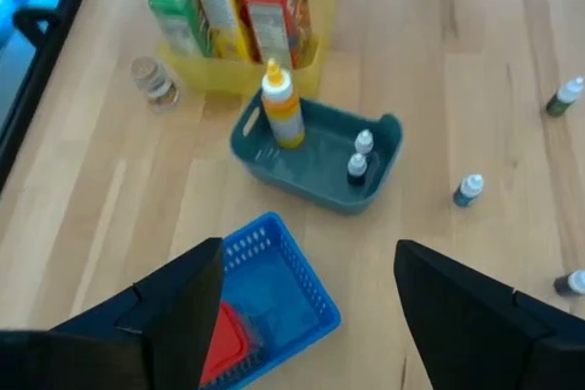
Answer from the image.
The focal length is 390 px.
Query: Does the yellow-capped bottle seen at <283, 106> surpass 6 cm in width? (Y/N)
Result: N
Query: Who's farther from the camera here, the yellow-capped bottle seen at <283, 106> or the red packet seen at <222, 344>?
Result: The yellow-capped bottle is deeper.
